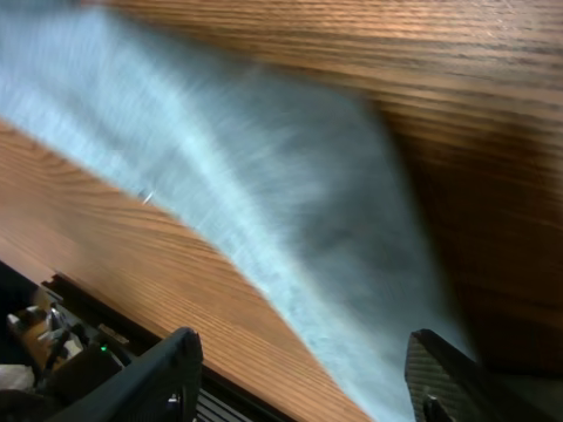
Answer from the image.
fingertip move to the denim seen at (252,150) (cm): 3 to the left, 2 up and 11 forward
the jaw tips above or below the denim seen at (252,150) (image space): below
